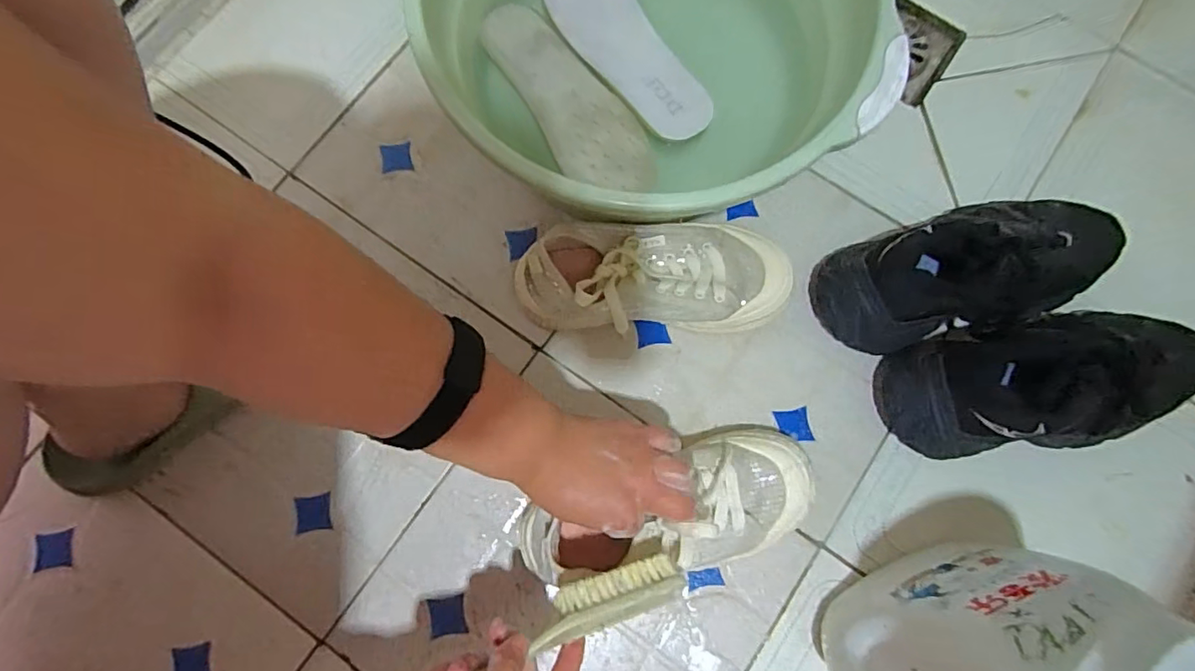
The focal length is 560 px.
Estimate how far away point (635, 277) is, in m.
0.463
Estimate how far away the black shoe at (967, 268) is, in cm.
48.4
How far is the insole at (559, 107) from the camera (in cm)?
49.7
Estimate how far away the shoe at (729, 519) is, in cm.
44.2
